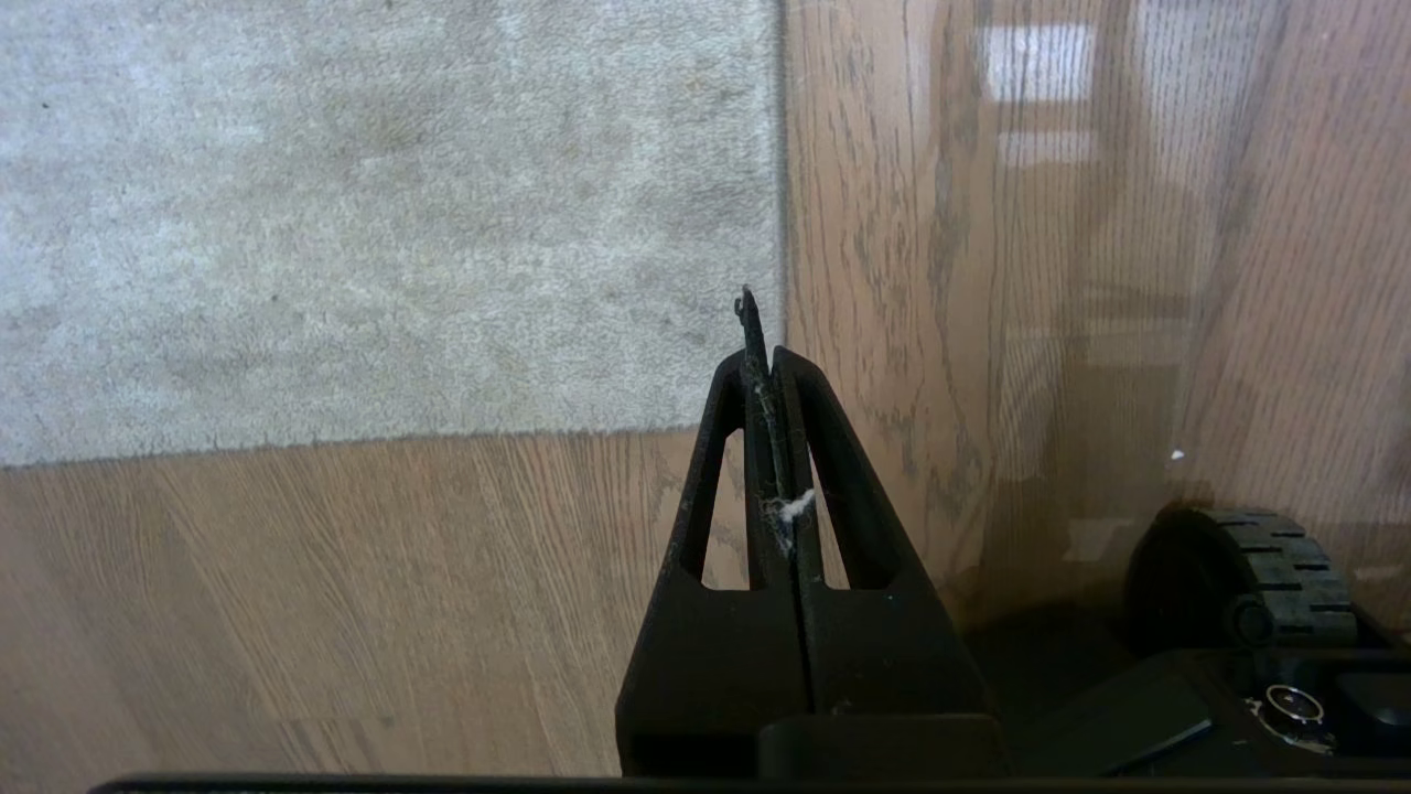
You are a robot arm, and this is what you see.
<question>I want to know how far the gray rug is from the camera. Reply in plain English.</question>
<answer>I'd estimate 0.448 m.</answer>
